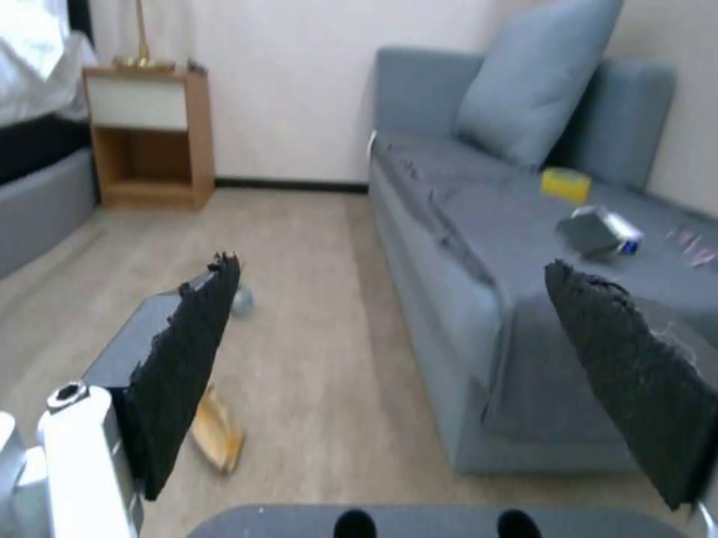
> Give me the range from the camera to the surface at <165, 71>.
1.497m
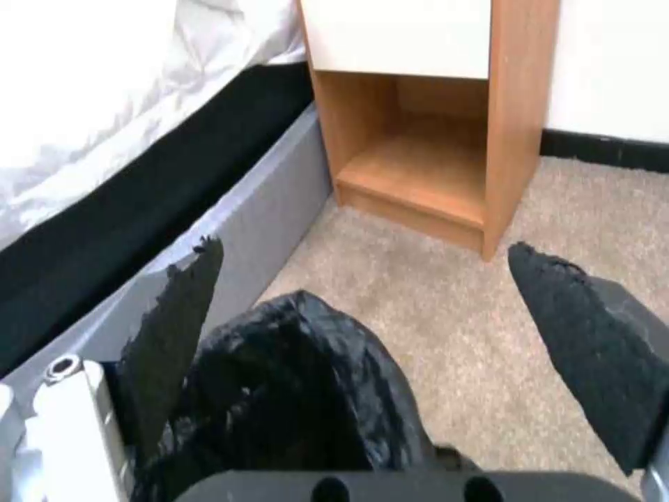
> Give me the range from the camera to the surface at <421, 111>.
0.941m
